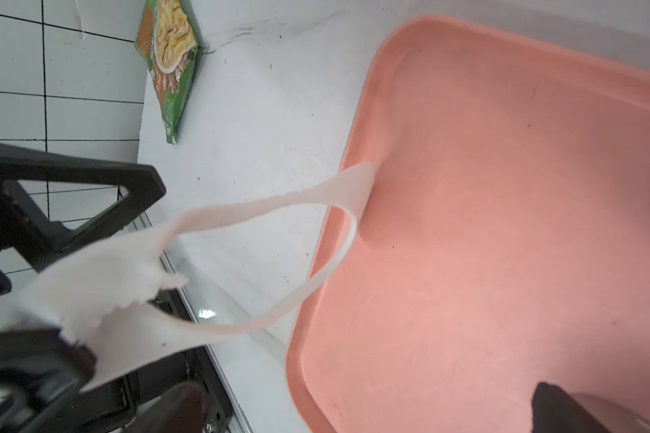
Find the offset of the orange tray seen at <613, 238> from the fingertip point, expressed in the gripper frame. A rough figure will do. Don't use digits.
right: ninety-four millimetres; up: nineteen millimetres; forward: fifty-three millimetres
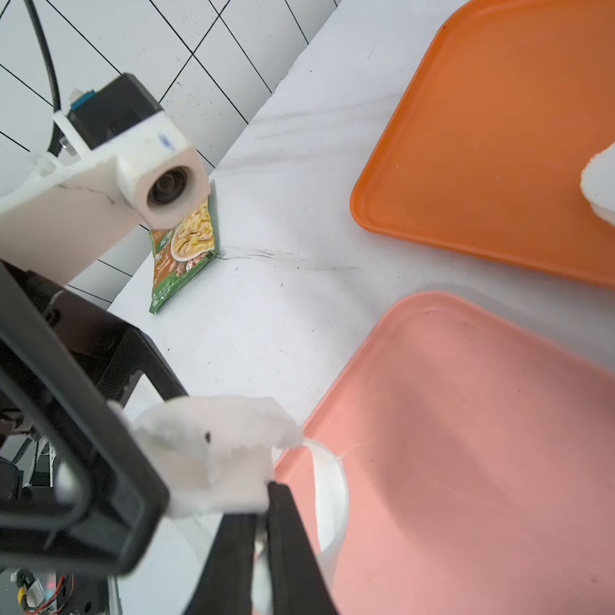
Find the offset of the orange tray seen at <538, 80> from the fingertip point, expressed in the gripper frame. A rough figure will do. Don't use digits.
right: two hundred eleven millimetres; up: one hundred seventeen millimetres; forward: two hundred fifty-three millimetres
